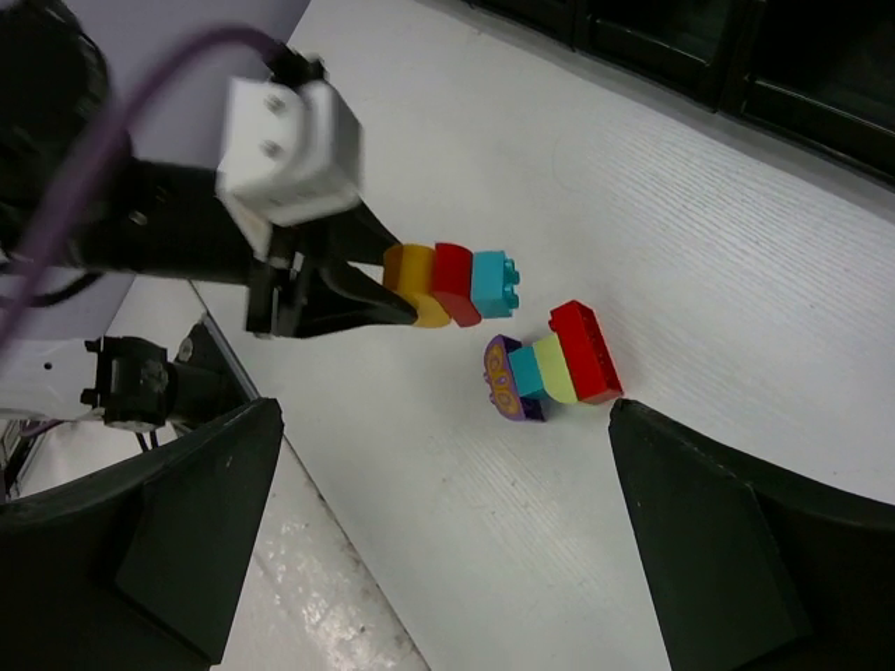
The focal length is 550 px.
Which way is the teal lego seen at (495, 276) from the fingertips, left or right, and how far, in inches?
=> 1.2 inches to the right
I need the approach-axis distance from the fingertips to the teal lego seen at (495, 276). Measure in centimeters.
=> 15.6 centimeters
